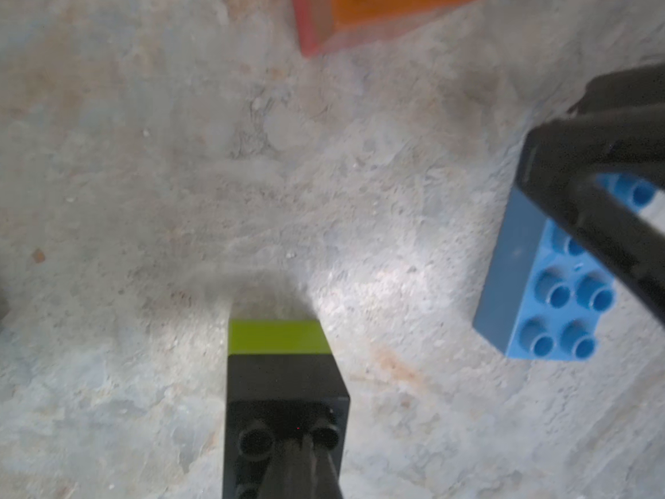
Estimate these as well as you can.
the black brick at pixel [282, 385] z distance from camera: 9.6 cm.
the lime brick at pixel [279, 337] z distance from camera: 11.5 cm.
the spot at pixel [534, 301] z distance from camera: 12.4 cm.
